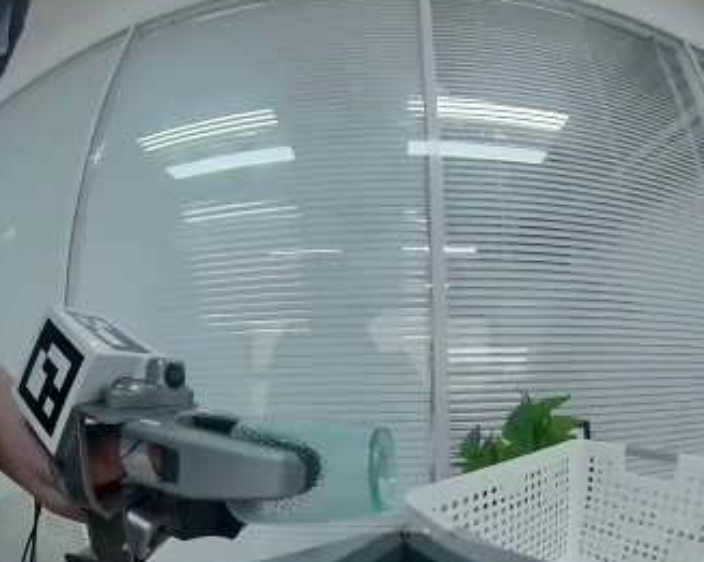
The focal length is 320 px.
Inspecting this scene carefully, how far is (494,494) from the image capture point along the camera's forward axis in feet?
1.005

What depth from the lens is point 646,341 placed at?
2.130 feet

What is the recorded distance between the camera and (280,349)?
781 mm

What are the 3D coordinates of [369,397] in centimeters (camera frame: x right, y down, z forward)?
(3.5, 26.7, 72.2)

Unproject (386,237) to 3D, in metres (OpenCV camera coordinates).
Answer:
(0.082, -0.106, 0.812)

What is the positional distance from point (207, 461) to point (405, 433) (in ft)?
2.076

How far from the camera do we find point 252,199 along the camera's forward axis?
2.915 feet

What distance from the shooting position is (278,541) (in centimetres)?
65.4

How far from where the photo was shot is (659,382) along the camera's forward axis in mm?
613

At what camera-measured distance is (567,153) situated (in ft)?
2.670

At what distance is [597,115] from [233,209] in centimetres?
109.2

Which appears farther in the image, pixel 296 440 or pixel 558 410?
pixel 558 410

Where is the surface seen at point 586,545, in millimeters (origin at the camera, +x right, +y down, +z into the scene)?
(363, 397, 307)

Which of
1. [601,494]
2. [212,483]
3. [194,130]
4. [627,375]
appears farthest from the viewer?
[194,130]

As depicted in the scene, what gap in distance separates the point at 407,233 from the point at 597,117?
727mm

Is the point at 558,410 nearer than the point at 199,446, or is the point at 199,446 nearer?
the point at 199,446

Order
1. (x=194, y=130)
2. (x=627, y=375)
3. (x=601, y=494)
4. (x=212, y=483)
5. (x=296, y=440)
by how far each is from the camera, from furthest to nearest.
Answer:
1. (x=194, y=130)
2. (x=627, y=375)
3. (x=601, y=494)
4. (x=296, y=440)
5. (x=212, y=483)

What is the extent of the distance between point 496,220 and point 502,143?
23.9 cm

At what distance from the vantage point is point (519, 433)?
482 mm

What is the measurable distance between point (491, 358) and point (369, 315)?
0.311m

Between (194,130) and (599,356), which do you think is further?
(194,130)

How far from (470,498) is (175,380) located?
32.3 centimetres

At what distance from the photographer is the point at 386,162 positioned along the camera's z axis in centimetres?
86.3
